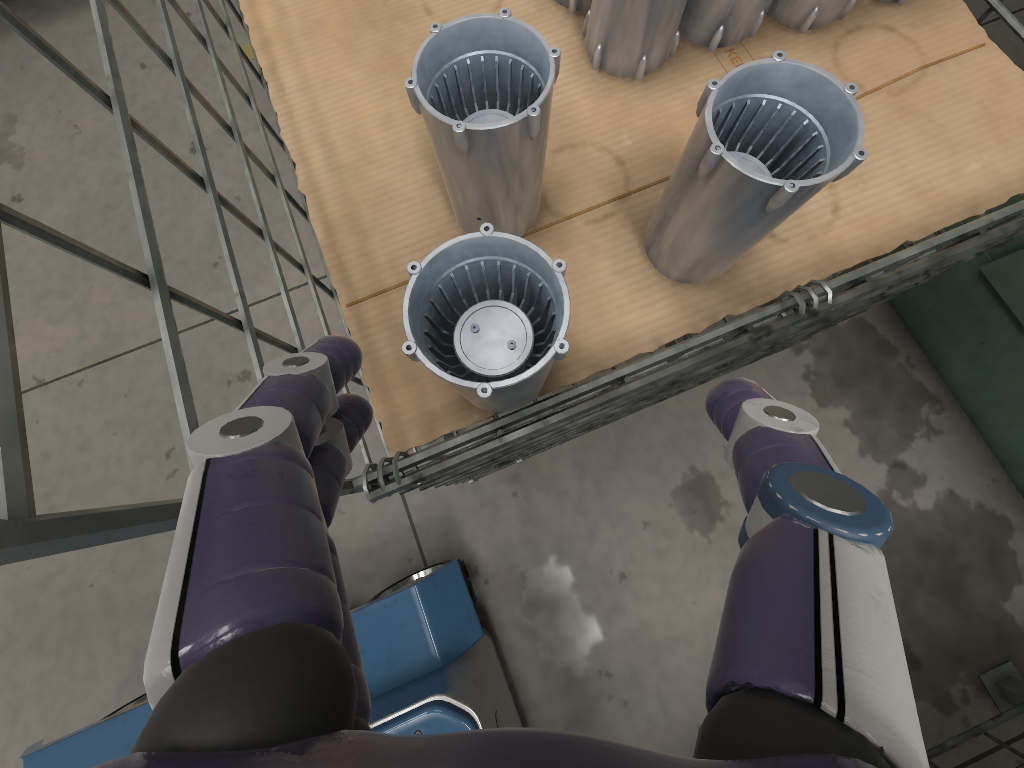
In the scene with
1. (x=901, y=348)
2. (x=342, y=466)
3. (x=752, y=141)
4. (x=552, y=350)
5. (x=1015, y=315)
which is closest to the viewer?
(x=342, y=466)

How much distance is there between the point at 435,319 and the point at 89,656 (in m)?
0.950

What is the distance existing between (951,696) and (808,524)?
955mm

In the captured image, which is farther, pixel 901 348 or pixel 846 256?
pixel 901 348

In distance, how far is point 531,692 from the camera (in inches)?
23.51

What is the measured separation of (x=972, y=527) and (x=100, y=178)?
190.9 cm

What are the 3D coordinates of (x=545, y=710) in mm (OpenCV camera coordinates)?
(55, 536, 591)

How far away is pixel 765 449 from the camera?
3.48 inches

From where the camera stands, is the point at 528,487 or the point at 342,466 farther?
the point at 528,487

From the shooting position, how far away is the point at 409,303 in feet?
0.606

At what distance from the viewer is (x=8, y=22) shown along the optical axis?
137mm

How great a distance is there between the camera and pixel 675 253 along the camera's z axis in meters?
0.279

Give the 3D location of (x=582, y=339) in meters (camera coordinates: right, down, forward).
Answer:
(0.059, -0.037, 0.302)

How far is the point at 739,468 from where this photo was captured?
94 millimetres

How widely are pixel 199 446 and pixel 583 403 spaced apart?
0.626ft

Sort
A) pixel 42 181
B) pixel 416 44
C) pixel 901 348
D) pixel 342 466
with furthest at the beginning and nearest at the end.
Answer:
pixel 42 181
pixel 901 348
pixel 416 44
pixel 342 466

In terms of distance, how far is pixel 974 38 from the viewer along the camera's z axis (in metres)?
0.352

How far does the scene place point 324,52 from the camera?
37.3 centimetres

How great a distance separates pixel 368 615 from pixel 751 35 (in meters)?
0.764

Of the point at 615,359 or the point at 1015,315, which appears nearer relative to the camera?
the point at 615,359

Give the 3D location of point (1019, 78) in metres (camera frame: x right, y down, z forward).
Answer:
(0.481, -0.289, 0.341)

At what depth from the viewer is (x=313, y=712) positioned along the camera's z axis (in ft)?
0.114

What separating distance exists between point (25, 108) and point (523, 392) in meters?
1.529
